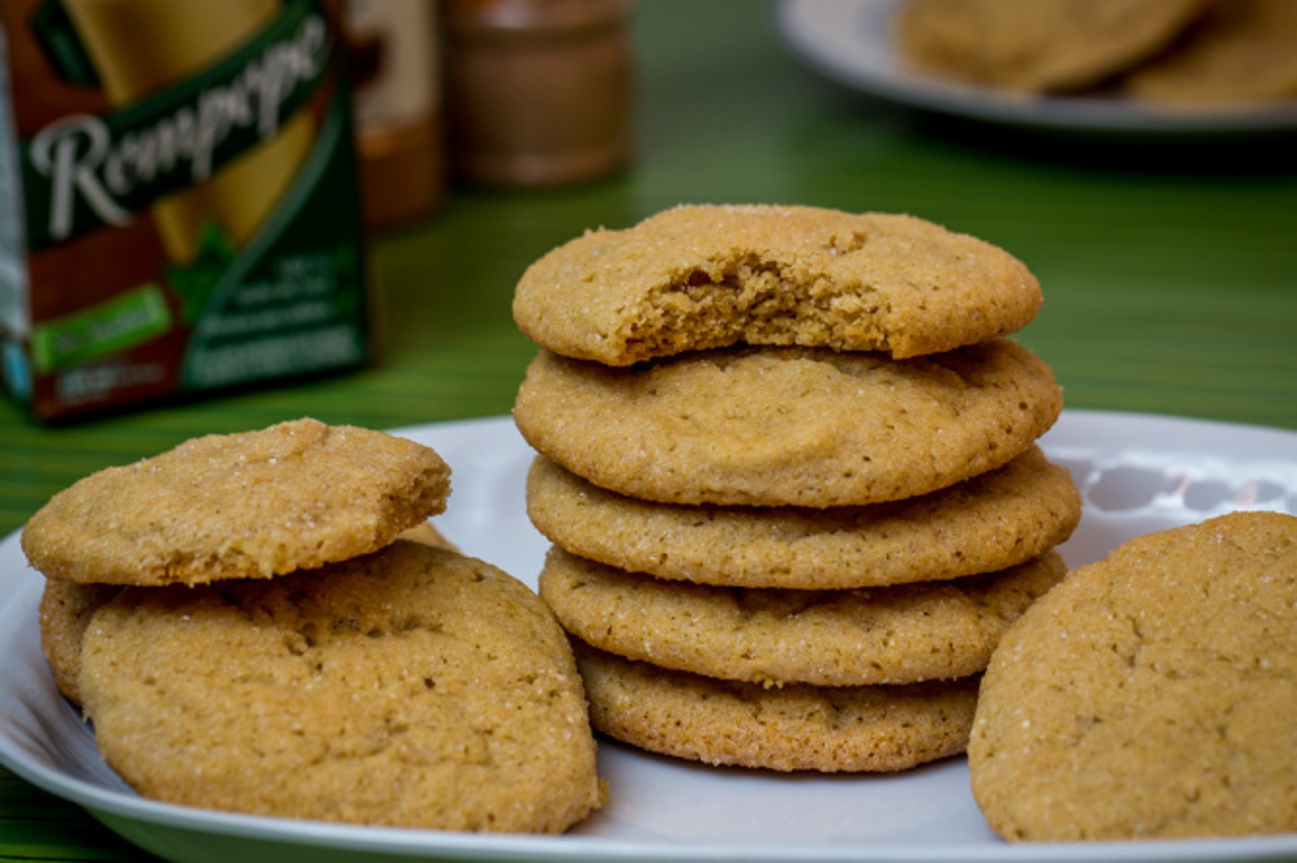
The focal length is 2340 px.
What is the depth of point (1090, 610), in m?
0.32
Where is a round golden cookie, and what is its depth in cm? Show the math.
Position in the image: (814, 535)
Edge pixels: (546, 535), (1073, 527)
Size in pixels = √((1073 - 546)² + (535 - 527)²) = 527 px
Real size ≈ 7.2 cm
Distance from the camera = focal length × real size / size in pixels = 2340 × 7.2 / 527 = 32.0 cm
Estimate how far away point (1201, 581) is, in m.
0.32
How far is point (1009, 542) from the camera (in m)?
0.32
